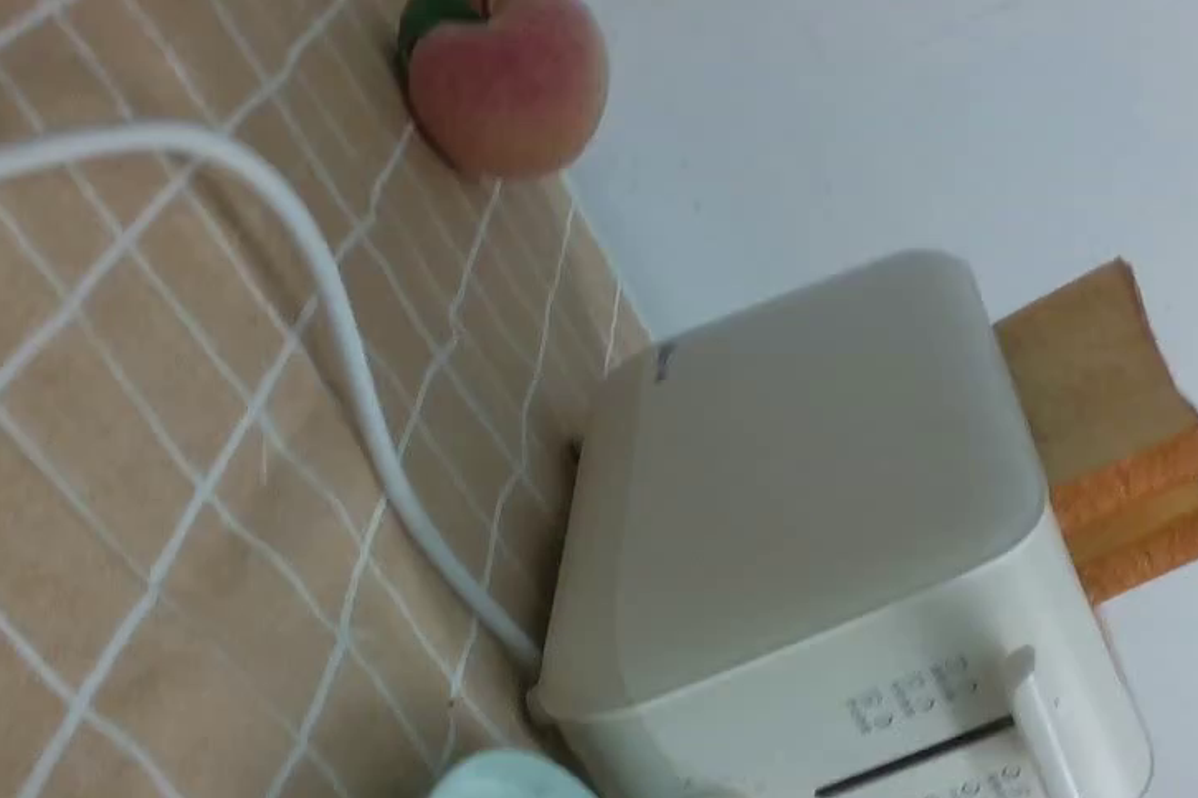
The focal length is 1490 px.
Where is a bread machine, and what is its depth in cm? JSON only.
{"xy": [827, 597], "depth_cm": 41.3}
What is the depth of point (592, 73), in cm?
53.8
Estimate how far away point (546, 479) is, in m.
0.576
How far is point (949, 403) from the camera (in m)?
0.467
